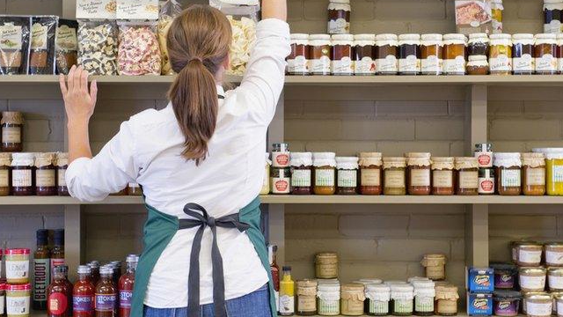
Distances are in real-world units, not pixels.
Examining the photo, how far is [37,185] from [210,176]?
124cm

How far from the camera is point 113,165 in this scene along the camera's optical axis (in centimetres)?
202

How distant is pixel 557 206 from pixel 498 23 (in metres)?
0.81

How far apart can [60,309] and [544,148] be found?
6.25 feet

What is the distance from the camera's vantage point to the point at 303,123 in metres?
3.33

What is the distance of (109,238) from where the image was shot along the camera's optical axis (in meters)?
3.32

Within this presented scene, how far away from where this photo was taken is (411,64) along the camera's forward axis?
117 inches

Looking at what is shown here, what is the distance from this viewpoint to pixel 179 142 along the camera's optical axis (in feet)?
6.28

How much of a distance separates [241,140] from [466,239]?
5.32 feet

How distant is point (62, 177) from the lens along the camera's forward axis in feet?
9.78

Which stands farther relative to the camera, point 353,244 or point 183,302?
point 353,244

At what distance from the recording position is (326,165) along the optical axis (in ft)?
9.76

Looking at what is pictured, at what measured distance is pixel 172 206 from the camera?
2.00 meters

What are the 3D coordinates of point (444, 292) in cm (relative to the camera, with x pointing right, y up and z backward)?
(61, -50, -304)

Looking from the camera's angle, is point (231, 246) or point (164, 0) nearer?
point (231, 246)

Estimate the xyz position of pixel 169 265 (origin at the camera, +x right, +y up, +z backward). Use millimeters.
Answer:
(-274, -261, -1987)

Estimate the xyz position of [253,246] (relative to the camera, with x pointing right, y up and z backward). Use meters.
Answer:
(-0.07, -0.22, -2.07)

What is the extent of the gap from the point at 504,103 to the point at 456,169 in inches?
19.3

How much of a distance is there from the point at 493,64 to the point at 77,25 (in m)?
1.54

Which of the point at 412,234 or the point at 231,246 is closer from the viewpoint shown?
the point at 231,246

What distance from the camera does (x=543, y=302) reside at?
299cm
